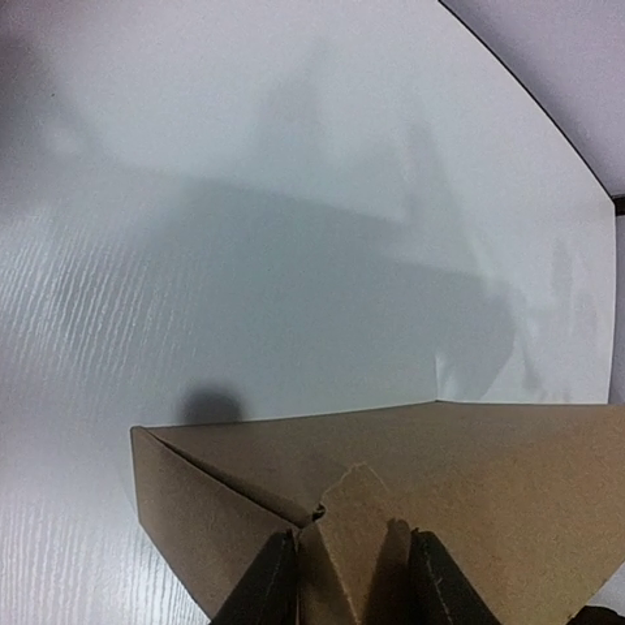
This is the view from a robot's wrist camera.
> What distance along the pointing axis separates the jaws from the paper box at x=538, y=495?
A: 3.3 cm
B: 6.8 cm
A
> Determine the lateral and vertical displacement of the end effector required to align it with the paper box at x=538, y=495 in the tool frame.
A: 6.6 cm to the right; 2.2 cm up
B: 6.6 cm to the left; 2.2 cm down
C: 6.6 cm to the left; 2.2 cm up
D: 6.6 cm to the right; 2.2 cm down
D
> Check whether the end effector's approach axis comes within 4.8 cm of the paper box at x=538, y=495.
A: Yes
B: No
B
